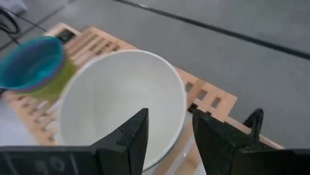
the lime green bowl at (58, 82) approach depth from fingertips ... 6.6 in
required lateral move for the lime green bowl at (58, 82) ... left
